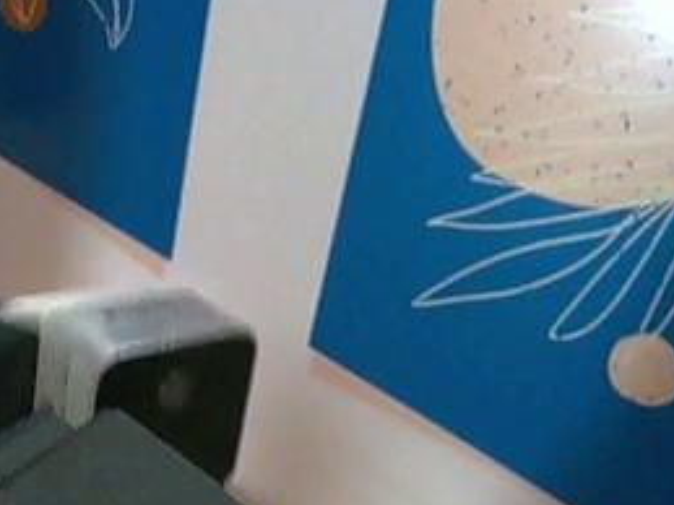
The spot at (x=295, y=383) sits 25 in from the camera.
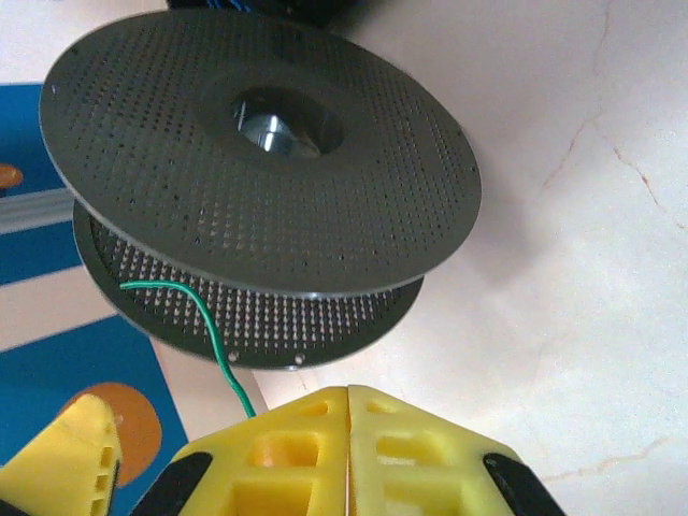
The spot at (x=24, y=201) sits 29 in from the camera.
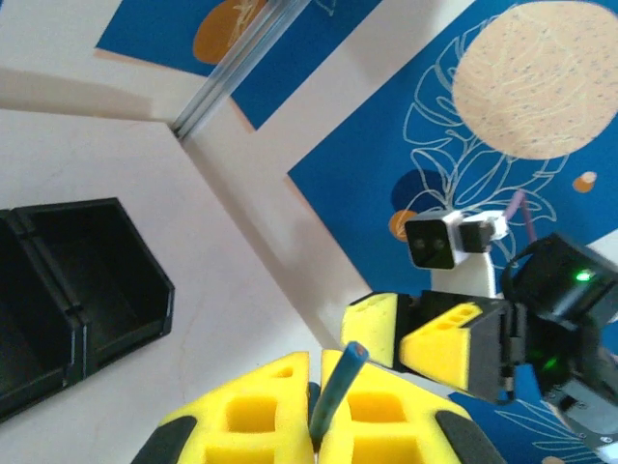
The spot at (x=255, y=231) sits 33 in from the camera.
